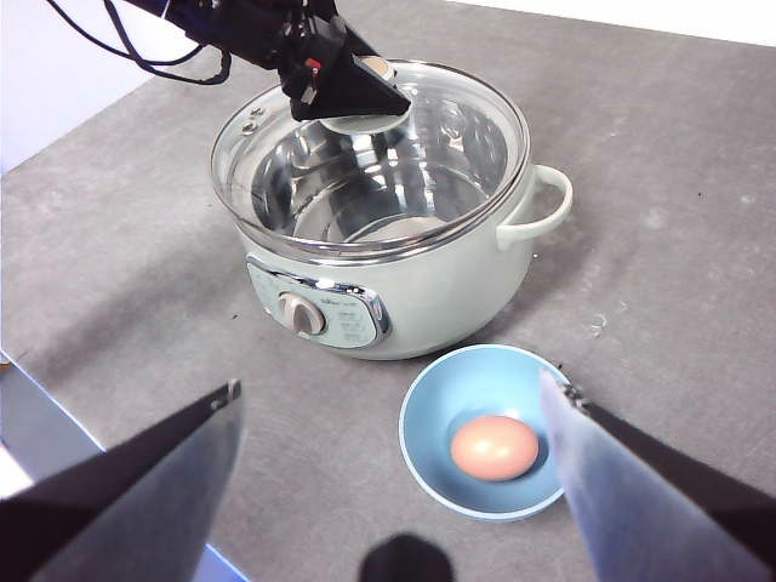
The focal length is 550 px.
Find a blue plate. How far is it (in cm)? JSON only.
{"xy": [418, 450], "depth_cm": 36.9}
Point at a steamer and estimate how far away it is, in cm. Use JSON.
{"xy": [437, 292], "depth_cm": 37.8}
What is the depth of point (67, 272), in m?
0.60
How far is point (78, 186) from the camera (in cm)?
69.7
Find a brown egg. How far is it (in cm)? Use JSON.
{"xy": [494, 445], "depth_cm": 36.4}
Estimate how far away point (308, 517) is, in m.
0.39
